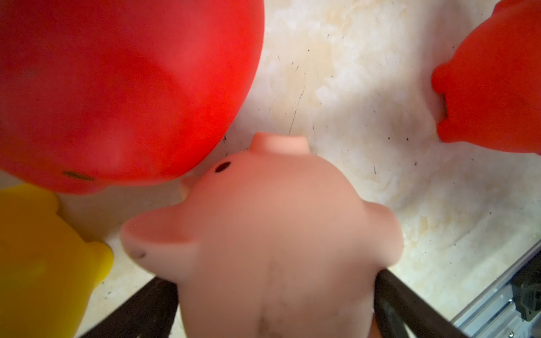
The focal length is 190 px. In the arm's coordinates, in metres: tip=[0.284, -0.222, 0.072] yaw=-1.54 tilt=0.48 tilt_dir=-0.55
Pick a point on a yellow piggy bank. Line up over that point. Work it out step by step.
Yellow piggy bank: pixel (53, 268)
Where the gripper would land: (251, 226)
Gap right in the image ≈ -0.095 m
Gap up in the image ≈ 0.010 m (measured parallel to the ground, though from here the point appears below the landing spot)
Image right, in the arm's axes = (cos(yaw), sin(yaw)) = (cos(-1.54), sin(-1.54)) = (0.031, -1.000)
Image up, in the arm's axes = (-sin(yaw), cos(yaw)) = (1.000, 0.031)
Move = gap right × image right + gap up × image up = -0.095 × (0.031, -1.000) + 0.010 × (1.000, 0.031) = (0.007, 0.095) m
Goal = tip + move = (0.284, -0.222) + (0.007, 0.095) = (0.291, -0.127) m
Distance to move = √(0.007² + 0.095²) = 0.095 m
Lined up already (within 0.02 m)? 0.095 ≥ 0.02, so no
